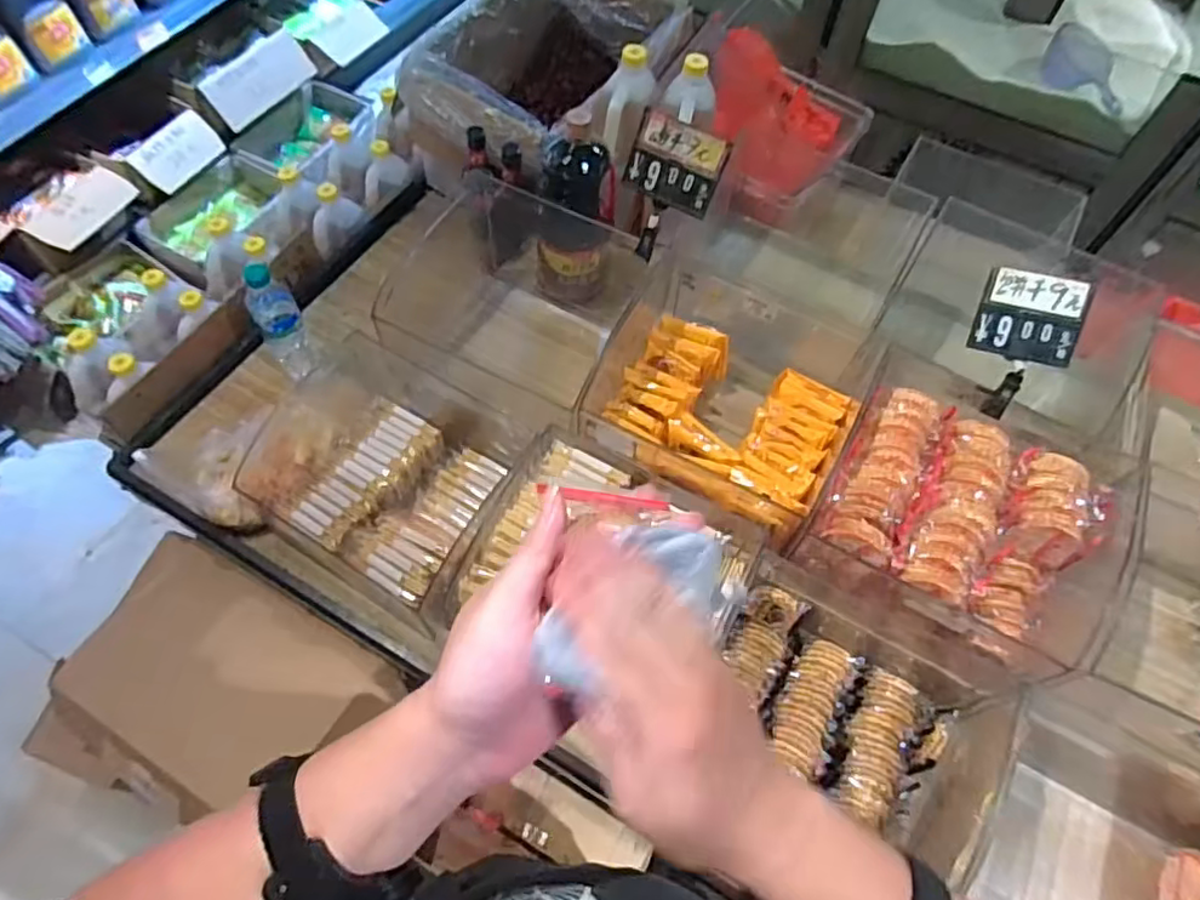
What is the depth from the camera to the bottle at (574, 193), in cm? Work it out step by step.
Edge pixels: (580, 107), (568, 304)
True size parallel to the image plane ≈ 28.7 cm
Size in pixels = √((580 - 568)² + (304 - 107)²) = 197 px
Focal length ≈ 700 px
Distance = focal length · true size / size in pixels = 700 · 28.7 / 197 = 102.0 cm
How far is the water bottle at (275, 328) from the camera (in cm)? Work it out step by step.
Edge pixels: (248, 263), (310, 374)
True size parallel to the image plane ≈ 18.9 cm
Size in pixels = √((310 - 248)² + (374 - 263)²) = 127 px
Distance = focal length · true size / size in pixels = 700 · 18.9 / 127 = 104.2 cm
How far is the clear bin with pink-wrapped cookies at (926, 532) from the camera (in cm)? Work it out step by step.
Edge pixels: (798, 532), (1137, 530)
True size parallel to the image plane ≈ 40.3 cm
Size in pixels = √((1137 - 798)² + (532 - 530)²) = 339 px
Distance = focal length · true size / size in pixels = 700 · 40.3 / 339 = 83.2 cm
